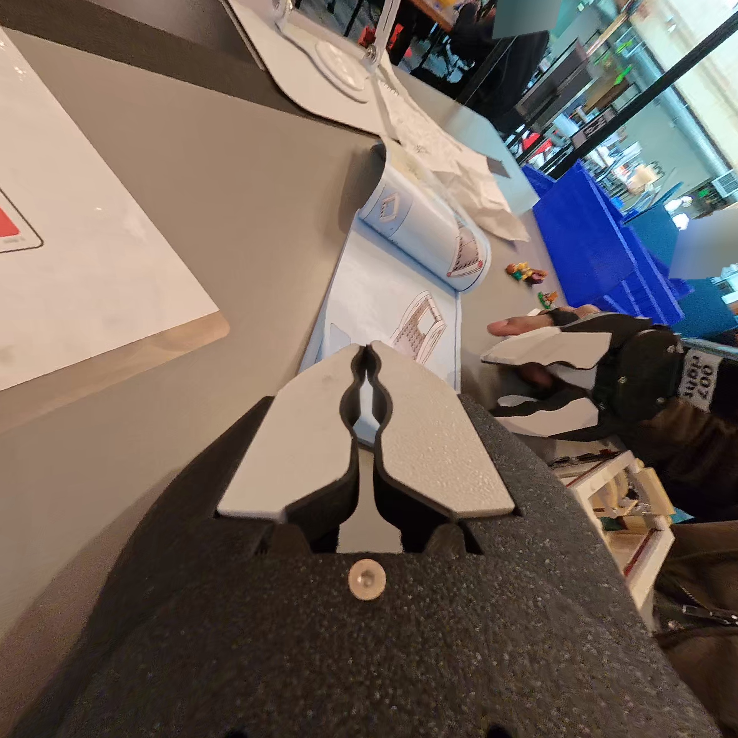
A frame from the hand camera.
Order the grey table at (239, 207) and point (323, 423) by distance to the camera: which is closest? point (323, 423)
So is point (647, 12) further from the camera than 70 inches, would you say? yes
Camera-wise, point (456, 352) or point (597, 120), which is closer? point (456, 352)
